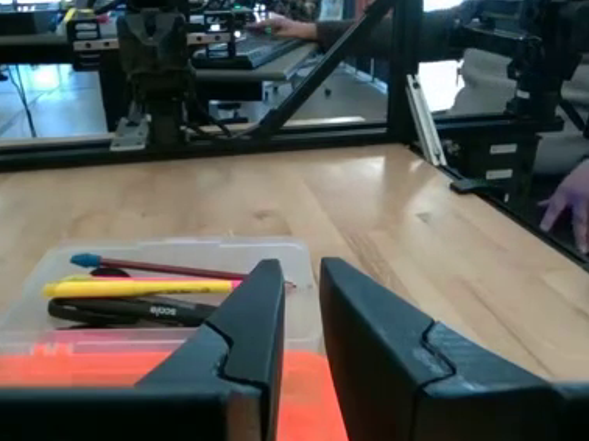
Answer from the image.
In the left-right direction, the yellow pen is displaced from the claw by 14 cm left.
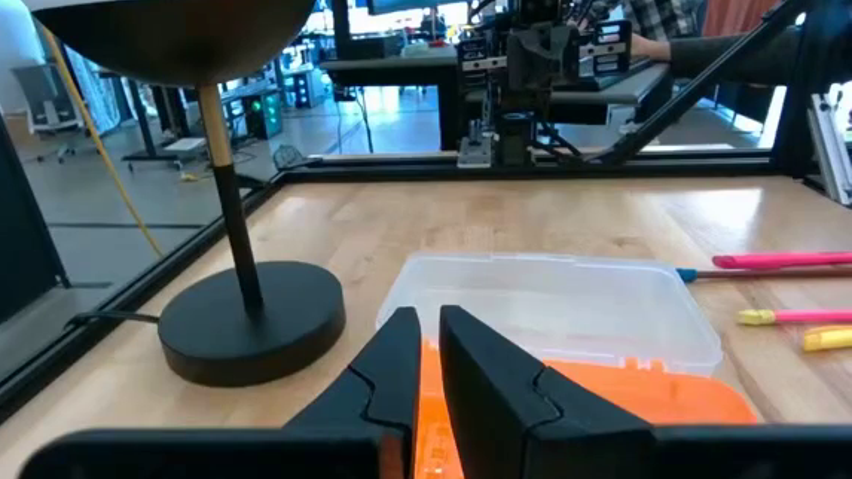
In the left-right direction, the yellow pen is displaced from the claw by 30 cm right.
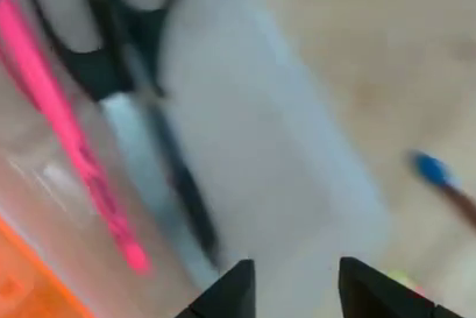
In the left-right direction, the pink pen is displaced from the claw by 12 cm left.
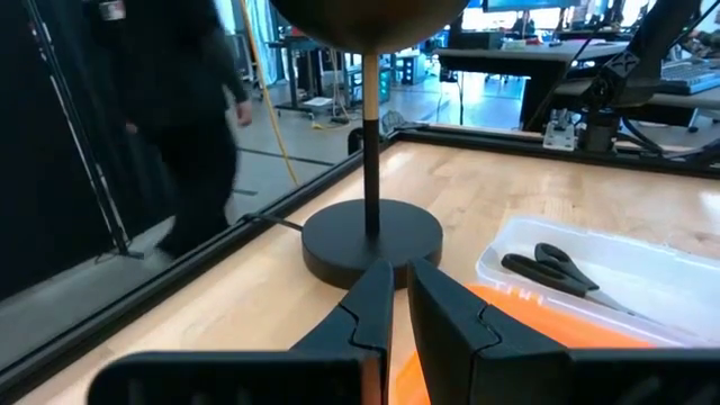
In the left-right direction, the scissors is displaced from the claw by 17 cm right.
